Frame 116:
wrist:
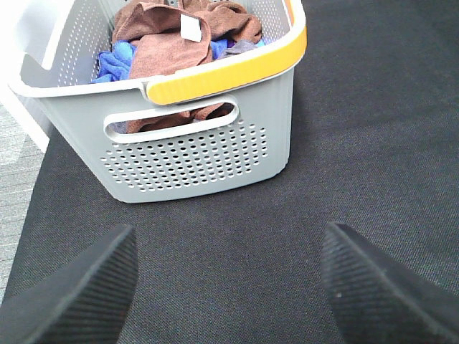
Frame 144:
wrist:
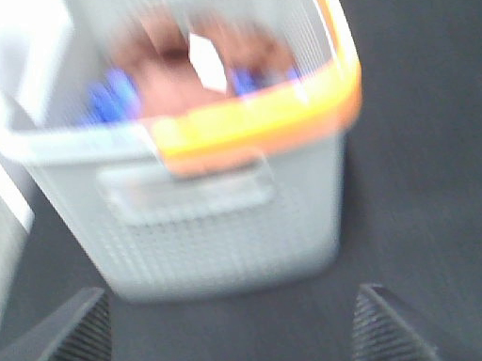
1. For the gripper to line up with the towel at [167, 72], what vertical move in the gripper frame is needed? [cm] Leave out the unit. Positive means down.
-2.0
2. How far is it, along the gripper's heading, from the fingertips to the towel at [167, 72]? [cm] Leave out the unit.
43.2
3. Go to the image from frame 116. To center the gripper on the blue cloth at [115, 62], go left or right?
left
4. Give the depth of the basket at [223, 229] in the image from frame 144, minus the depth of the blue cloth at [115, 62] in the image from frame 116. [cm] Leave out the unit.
-11.2
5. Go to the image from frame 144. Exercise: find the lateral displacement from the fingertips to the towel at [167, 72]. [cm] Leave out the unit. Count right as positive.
-6.4
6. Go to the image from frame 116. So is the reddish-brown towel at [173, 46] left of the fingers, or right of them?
left
